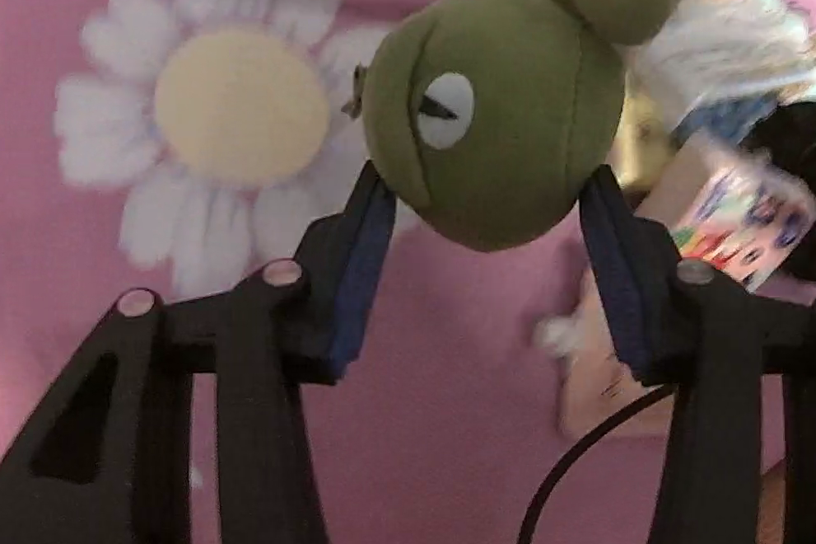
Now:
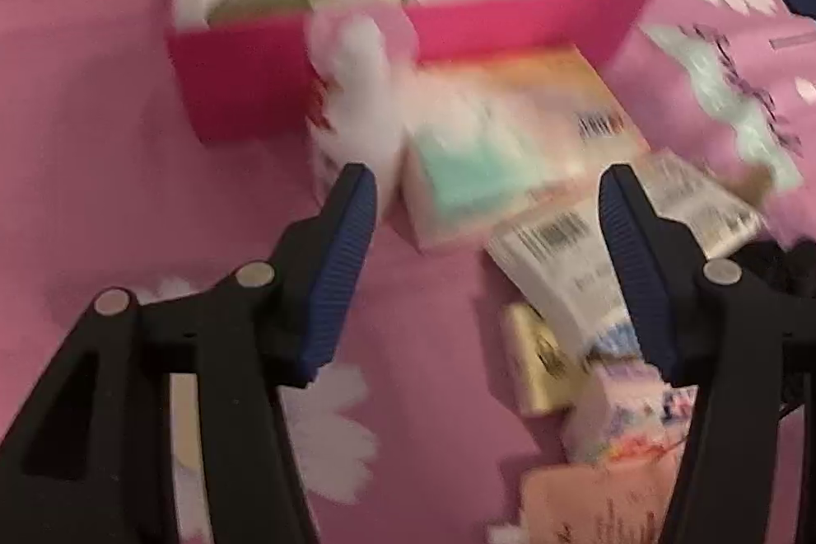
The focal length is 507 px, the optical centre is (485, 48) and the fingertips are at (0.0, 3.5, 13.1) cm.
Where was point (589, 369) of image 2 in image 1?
[681, 146]
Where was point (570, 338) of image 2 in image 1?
[670, 106]
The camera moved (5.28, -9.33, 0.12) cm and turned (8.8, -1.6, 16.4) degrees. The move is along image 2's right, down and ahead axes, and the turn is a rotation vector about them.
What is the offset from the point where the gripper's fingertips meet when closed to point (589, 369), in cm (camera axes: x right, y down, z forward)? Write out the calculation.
Match in image 1: (681, 146)
Lens distortion: too large to triangulate
Estimated depth ≈ 18.9 cm
Right of the camera ≈ 4.7 cm
Down from the camera ≈ 14.3 cm
From the fingertips = (right, down, depth) − fingertips = (4.7, 14.3, 18.9) − (0.0, 3.5, 13.1) = (4.7, 10.8, 5.8) cm
Is that point where the fingertips would close? no
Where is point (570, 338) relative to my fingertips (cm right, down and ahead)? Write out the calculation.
Match in image 1: (670, 106)
Lens distortion: too large to triangulate
Estimated depth ≈ 19.0 cm
Right of the camera ≈ 3.7 cm
Down from the camera ≈ 12.5 cm
From the fingertips = (right, down, depth) − fingertips = (3.7, 12.5, 19.0) − (0.0, 3.5, 13.1) = (3.7, 9.0, 5.9) cm
Is that point where the fingertips would close? no
